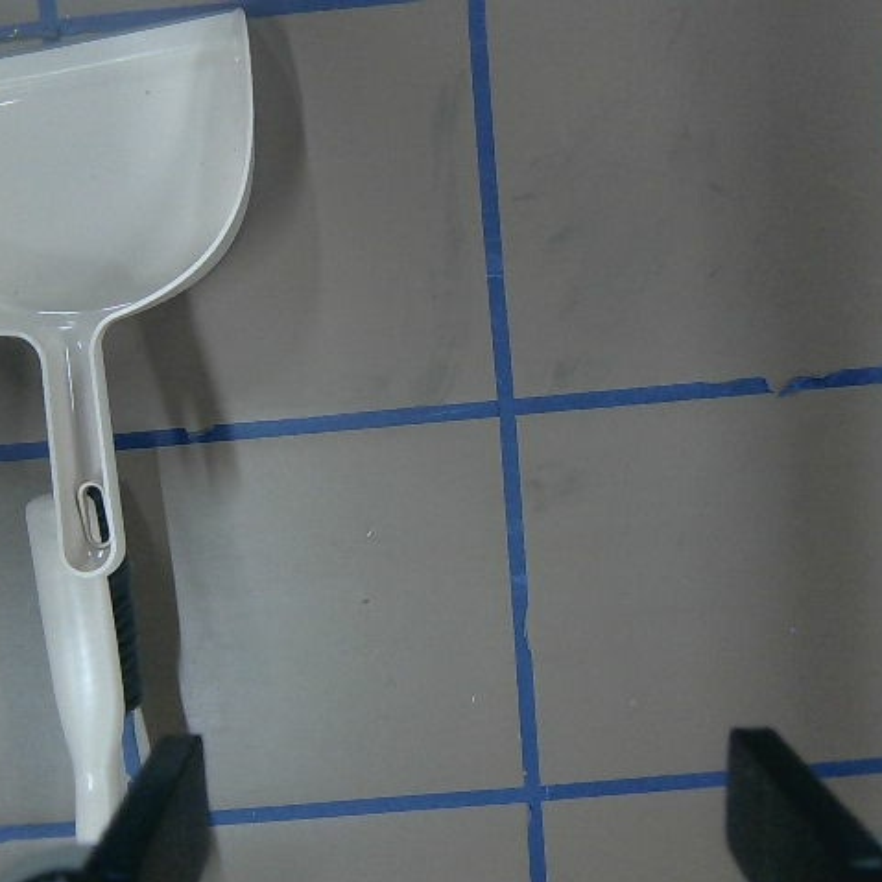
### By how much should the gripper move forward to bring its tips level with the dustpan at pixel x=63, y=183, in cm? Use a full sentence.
Along where the gripper points, the separation between its tips and the dustpan at pixel x=63, y=183 is 34.6 cm.

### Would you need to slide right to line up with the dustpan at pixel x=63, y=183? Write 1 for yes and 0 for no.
0

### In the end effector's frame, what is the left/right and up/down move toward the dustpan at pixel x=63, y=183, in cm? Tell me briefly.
Move the gripper 20.7 cm left and 17.2 cm up.

